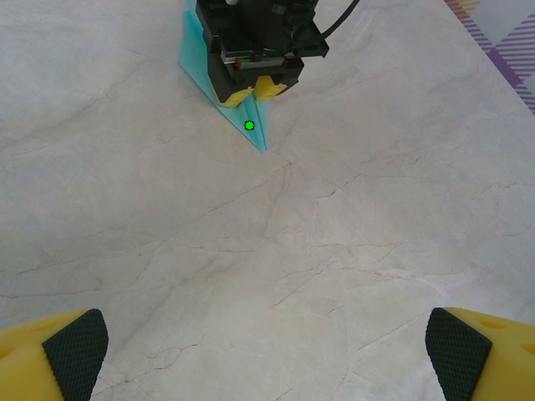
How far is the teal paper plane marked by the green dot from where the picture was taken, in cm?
34.4
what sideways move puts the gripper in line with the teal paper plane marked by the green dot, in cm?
left 1.4
